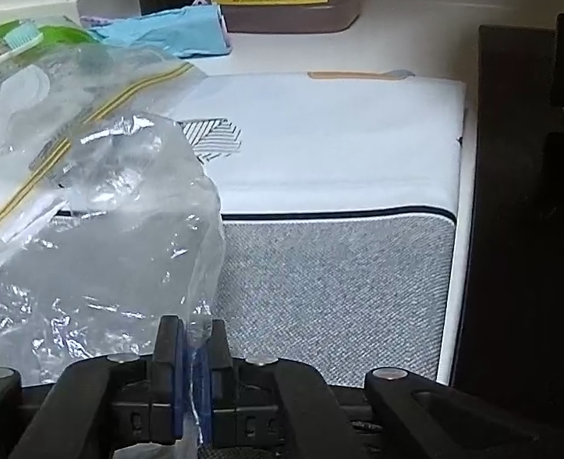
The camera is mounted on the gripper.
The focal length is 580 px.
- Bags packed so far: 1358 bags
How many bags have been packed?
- 1358 bags
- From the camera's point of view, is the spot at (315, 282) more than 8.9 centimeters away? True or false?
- true
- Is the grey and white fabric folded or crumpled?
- It is folded neatly and lying flat.
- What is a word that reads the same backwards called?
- A palindrome
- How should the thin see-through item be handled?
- Pinch its edge gently and lift slowly so the plastic doesn't tear.
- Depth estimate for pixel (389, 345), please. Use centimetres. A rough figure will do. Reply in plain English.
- Approximately 17 centimeters.
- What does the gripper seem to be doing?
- Grasping a clear plastic bag
